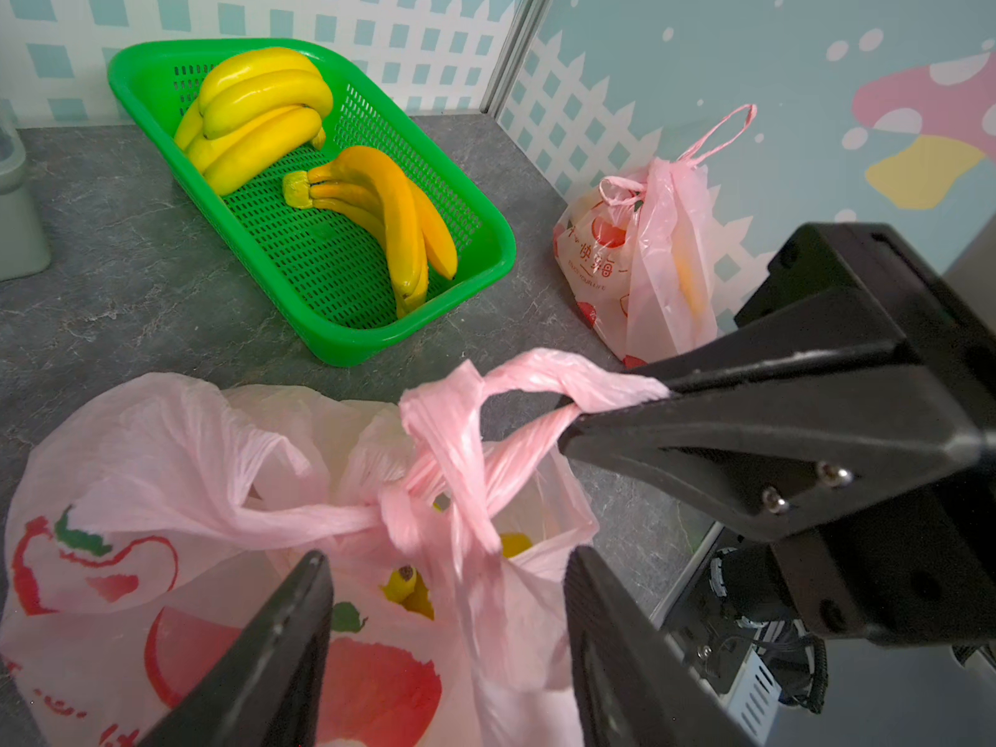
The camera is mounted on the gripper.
(1) Estimate the left/right move needed to align the gripper with the green basket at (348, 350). Report lengths in m. Digits only. Positive means right.
Solution: -0.076
(2) Give me the depth of the green basket. Report lengths in m. Digits only.
Solution: 0.322
